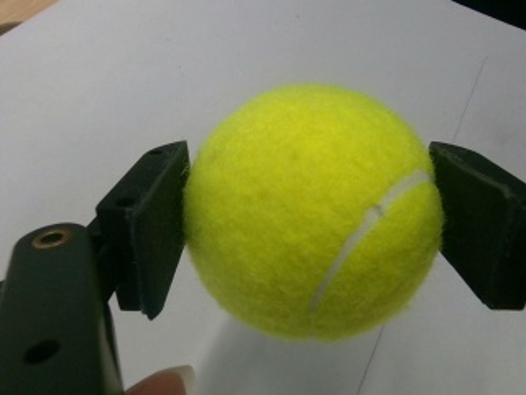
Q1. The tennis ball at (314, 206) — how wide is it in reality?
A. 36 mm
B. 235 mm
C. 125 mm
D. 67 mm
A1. D.

